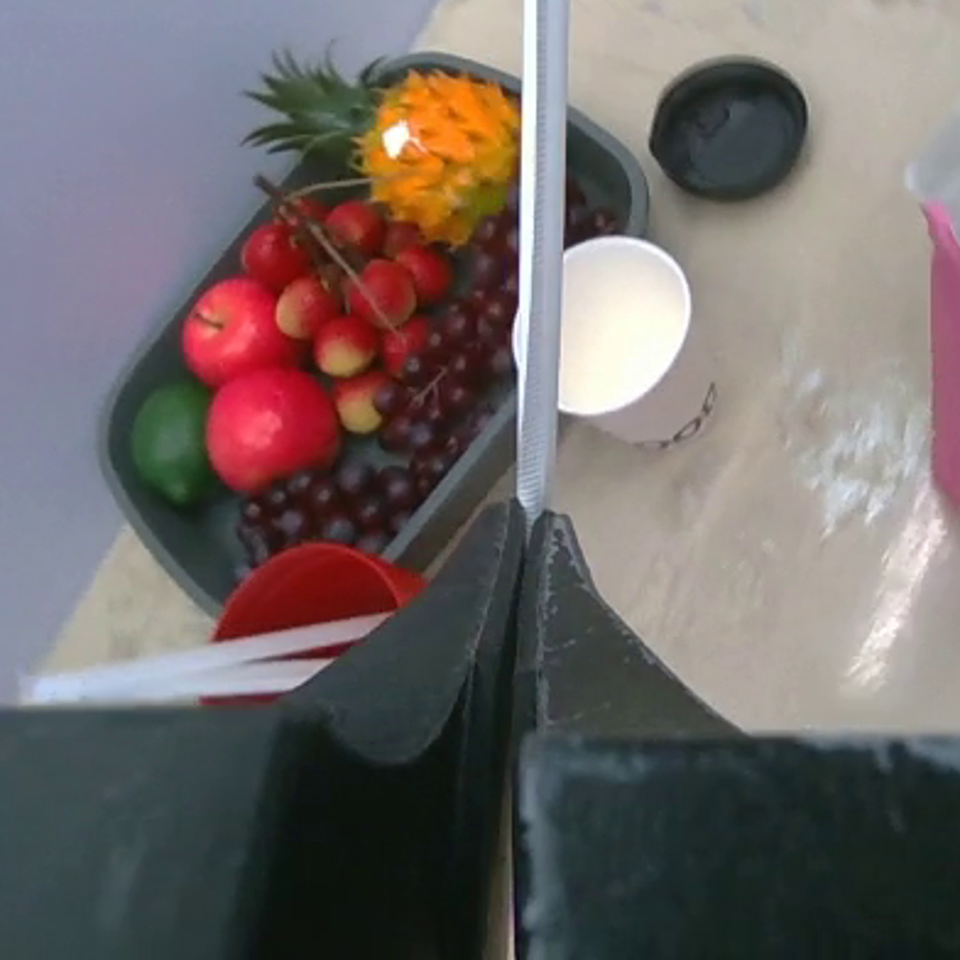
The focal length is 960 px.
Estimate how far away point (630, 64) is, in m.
0.641
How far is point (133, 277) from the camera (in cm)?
60.7
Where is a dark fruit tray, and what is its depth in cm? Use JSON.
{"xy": [192, 544], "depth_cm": 57.7}
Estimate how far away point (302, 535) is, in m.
0.532
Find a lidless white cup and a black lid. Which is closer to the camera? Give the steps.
Lidless white cup: at (640, 383), depth ≈ 43.9 cm
Black lid: at (731, 121), depth ≈ 57.6 cm
Depths: 43.9 < 57.6
Answer: lidless white cup
